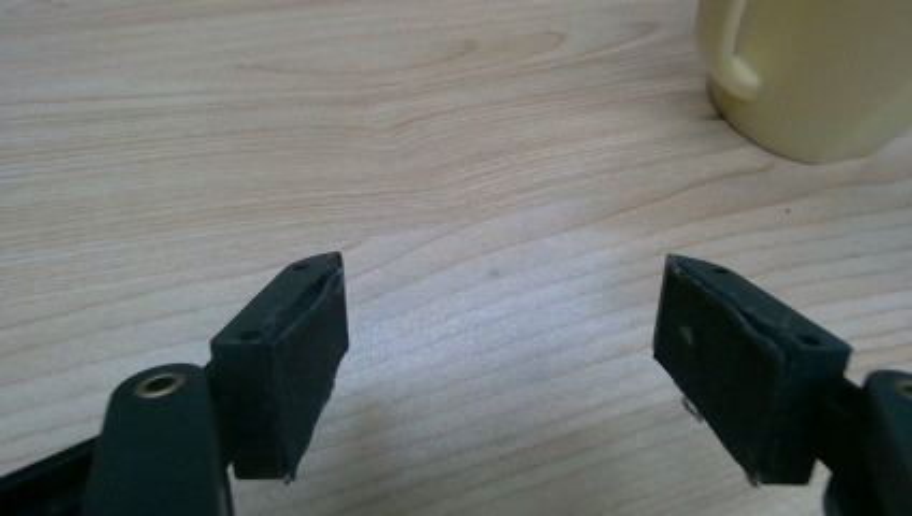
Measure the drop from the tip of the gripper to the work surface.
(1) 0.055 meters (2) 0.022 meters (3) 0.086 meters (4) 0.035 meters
2
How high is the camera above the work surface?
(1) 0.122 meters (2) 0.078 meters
1
